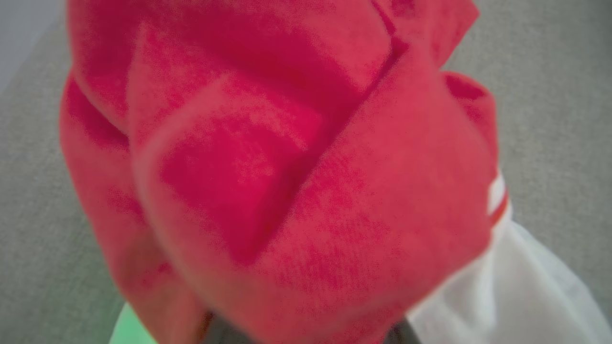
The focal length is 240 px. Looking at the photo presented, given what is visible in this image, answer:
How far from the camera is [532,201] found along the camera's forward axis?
4.15 inches

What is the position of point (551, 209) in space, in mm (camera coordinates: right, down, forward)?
(117, 20, 105)

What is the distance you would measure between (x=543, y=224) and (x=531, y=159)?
0.03m

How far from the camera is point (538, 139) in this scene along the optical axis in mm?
116

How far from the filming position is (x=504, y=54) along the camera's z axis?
0.427 feet

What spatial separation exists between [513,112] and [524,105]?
11mm

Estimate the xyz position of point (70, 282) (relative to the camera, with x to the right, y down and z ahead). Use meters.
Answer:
(-0.095, 0.048, 0.091)

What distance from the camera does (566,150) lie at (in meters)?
0.12

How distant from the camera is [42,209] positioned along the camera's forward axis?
0.10m

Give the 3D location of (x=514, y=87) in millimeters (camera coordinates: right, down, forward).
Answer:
(115, -43, 124)

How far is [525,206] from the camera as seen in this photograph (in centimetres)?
10.4

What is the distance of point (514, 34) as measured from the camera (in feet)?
0.45

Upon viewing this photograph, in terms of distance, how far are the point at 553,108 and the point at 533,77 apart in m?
0.02

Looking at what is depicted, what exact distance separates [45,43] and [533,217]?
0.27m

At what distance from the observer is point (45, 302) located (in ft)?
0.28

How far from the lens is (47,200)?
0.10 meters

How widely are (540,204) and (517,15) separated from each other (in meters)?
0.12
